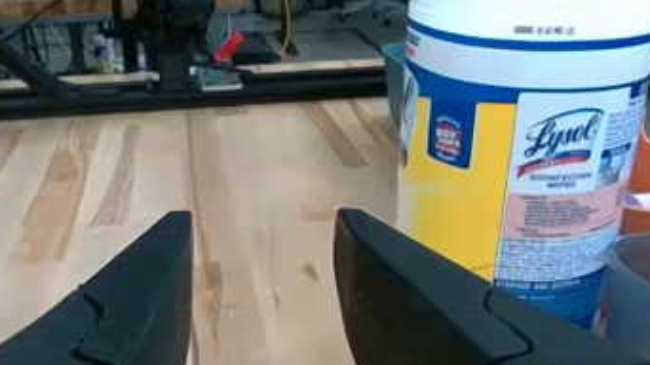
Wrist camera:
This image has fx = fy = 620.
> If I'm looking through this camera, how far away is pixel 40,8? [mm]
1782 millimeters
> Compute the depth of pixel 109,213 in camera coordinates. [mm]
493 millimeters
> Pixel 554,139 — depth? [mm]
209 millimeters
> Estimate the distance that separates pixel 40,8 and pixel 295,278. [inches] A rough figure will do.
68 inches
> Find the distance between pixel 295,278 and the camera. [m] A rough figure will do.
0.42 meters
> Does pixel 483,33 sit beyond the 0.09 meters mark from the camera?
Yes
